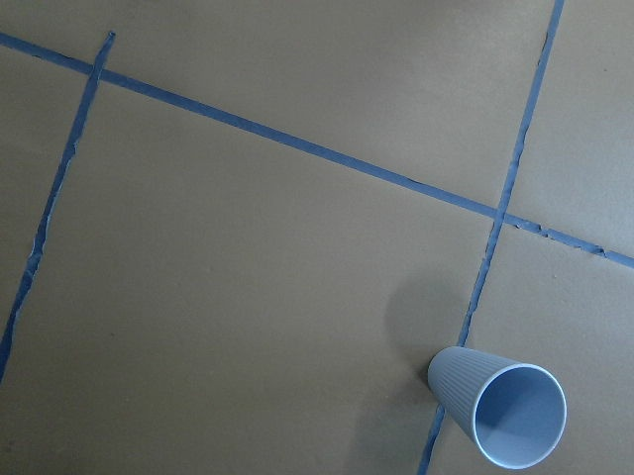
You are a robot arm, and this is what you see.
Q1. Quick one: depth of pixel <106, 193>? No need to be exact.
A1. 398 millimeters.

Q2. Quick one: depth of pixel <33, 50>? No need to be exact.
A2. 385 millimeters.

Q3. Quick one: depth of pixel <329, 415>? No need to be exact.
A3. 439 millimeters.

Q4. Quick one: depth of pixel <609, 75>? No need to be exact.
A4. 491 millimeters.

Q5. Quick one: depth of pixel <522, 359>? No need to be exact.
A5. 478 millimeters.

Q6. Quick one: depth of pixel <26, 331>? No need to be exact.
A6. 387 millimeters.

